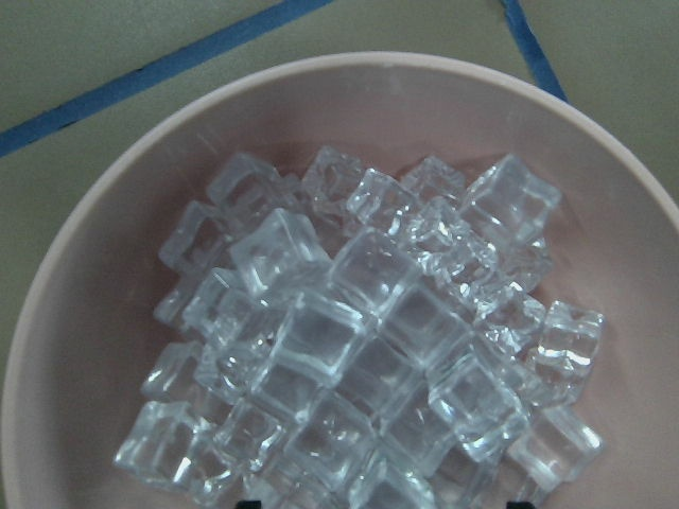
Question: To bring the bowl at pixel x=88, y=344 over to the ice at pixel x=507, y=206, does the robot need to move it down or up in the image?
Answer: up

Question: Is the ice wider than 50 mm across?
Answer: no

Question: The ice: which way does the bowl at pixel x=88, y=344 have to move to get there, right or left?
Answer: right

